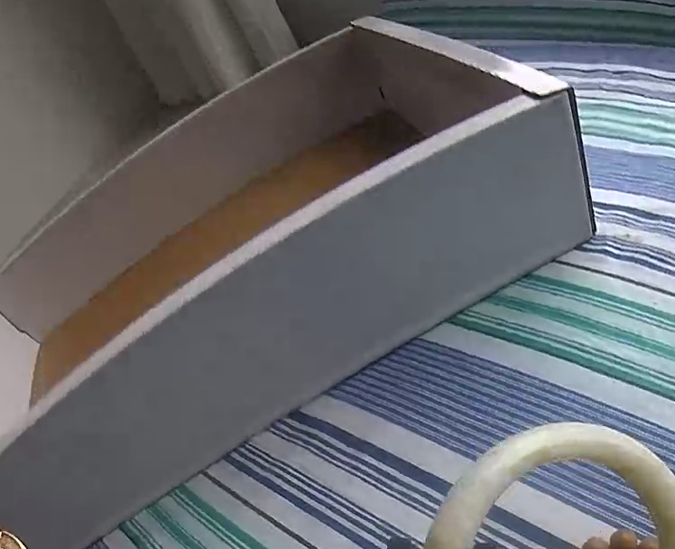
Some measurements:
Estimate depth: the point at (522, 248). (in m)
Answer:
It's about 0.295 m away.
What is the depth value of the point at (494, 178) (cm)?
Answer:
I'd estimate 26.5 cm.
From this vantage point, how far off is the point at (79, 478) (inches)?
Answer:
It's roughly 11.0 in from the lens.
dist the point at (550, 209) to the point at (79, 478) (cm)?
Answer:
30.1 cm or so.
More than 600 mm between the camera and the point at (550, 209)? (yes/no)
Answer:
No.
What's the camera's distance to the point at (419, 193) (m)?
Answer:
The point at (419, 193) sits about 0.257 m away.
